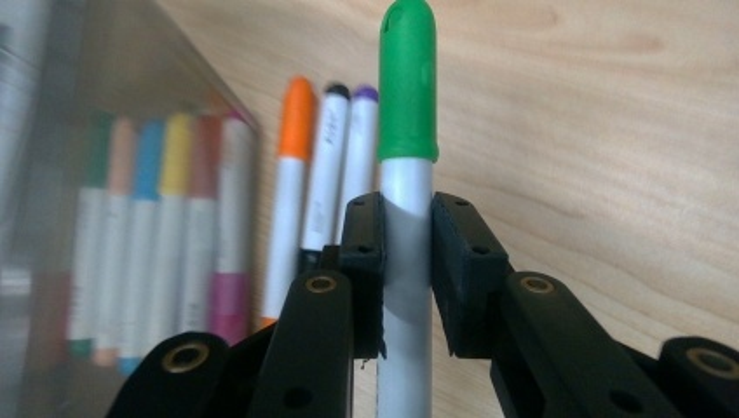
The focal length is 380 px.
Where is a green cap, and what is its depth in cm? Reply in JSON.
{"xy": [408, 25], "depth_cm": 10.1}
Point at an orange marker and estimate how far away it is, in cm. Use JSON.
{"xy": [298, 108], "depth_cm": 20.1}
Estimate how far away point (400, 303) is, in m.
0.095
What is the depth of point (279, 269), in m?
0.187
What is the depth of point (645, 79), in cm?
18.3
